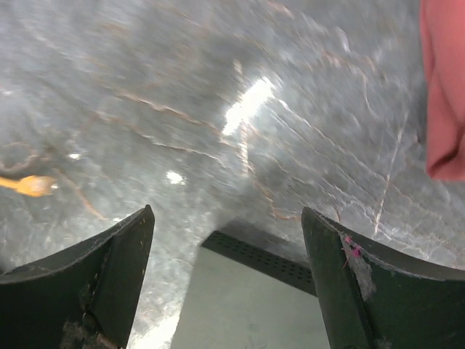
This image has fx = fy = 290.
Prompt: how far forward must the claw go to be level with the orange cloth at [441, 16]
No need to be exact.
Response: 3cm

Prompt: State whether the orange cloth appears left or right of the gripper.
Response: right

